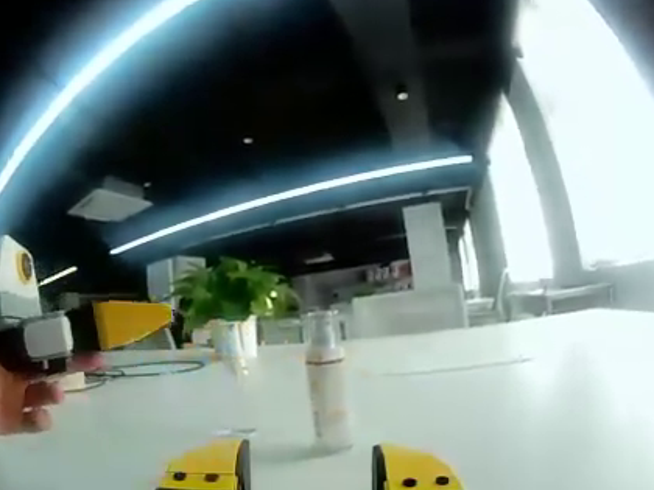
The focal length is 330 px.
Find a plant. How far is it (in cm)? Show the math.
Position in the image: (234, 290)
Opposite edges: (228, 259), (239, 319)
Apparent size = sqrt((239 - 228)**2 + (319 - 259)**2) = 61 px
Actual size ~ 18.1 cm
Depth = focal length * actual size / apparent size = 330 * 18.1 / 61 = 97.9 cm
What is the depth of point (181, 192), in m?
3.869
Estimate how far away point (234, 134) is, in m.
2.984
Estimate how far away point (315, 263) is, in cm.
554.6
